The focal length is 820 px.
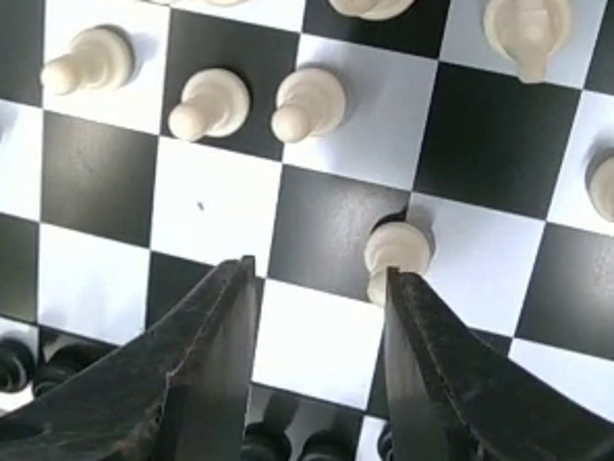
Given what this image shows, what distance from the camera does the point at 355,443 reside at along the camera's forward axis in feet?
0.723

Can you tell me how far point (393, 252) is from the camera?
18.7 cm

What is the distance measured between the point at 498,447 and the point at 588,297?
13.1cm

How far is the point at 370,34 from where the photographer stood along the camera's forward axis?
0.177 metres

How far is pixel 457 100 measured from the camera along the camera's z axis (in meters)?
0.178

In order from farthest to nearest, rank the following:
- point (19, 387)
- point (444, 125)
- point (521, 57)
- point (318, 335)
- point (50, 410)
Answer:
point (19, 387)
point (318, 335)
point (444, 125)
point (521, 57)
point (50, 410)

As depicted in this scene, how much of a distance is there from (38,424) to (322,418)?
148 mm

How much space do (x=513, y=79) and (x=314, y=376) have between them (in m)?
0.092

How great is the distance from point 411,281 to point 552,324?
74mm

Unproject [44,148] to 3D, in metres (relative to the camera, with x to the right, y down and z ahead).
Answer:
(-0.067, -0.021, 0.207)

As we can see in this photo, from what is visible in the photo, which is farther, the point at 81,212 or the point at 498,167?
the point at 81,212

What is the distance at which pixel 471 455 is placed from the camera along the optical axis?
0.212 feet

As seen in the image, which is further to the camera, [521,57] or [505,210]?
[505,210]

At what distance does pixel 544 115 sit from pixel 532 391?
0.100m

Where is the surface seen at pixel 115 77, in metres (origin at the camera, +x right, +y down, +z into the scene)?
(-0.044, -0.036, 0.189)

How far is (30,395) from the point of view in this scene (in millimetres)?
238

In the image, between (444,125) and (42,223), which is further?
(42,223)

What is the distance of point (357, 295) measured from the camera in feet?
0.665

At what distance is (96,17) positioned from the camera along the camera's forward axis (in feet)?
0.625

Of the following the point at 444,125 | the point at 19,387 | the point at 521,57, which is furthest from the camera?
the point at 19,387

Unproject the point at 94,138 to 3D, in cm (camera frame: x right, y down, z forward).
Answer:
(-5.3, -2.3, 20.3)

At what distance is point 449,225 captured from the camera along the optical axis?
0.190 m

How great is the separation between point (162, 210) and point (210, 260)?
0.057 ft
